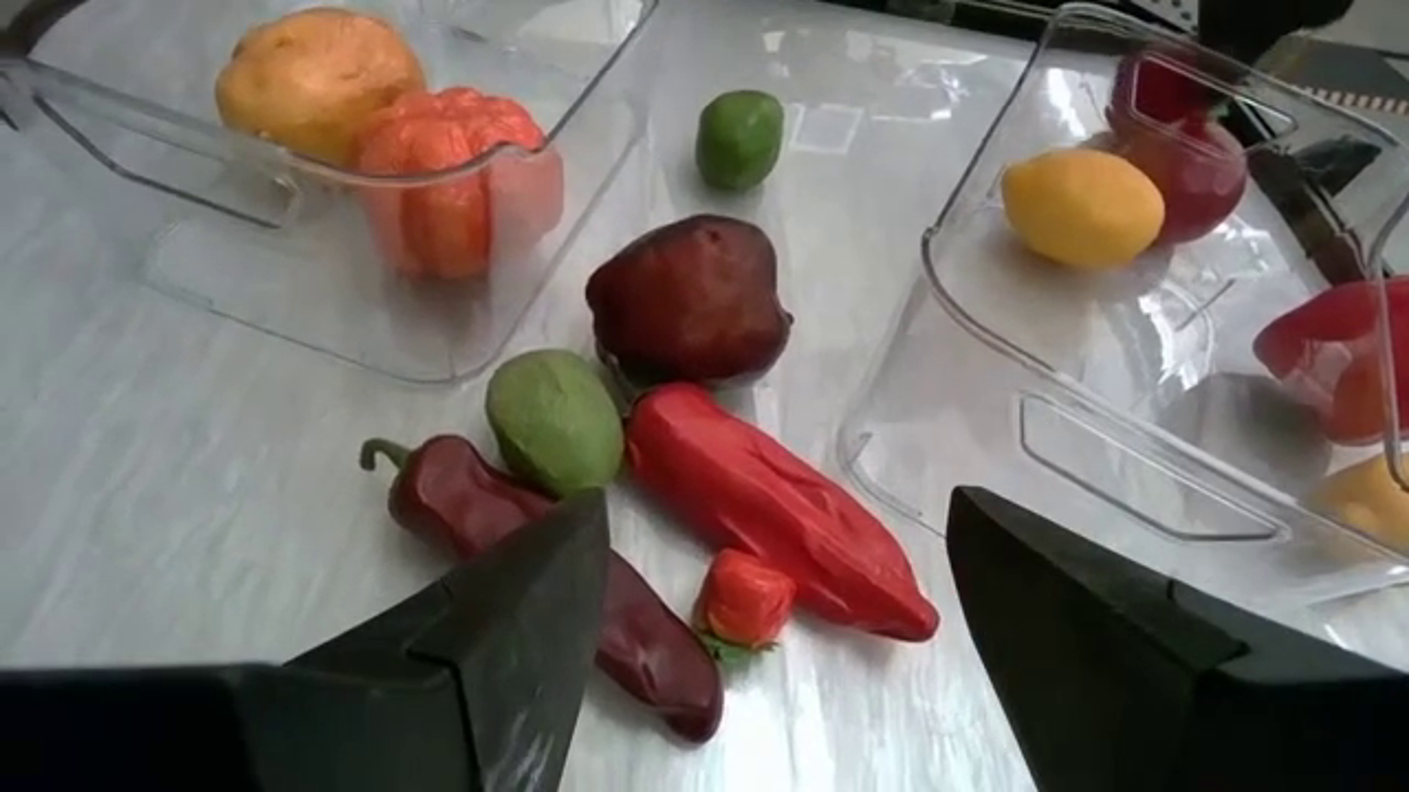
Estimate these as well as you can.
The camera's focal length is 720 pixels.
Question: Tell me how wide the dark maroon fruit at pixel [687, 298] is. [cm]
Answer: 6.9 cm

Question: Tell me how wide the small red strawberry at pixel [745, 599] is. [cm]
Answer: 2.8 cm

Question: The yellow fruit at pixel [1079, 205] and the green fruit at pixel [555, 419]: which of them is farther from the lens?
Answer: the yellow fruit

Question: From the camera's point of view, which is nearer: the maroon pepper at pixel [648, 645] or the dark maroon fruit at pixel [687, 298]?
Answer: the maroon pepper

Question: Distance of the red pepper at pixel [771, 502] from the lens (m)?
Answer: 0.241 m

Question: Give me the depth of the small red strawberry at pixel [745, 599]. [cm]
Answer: 22.4 cm

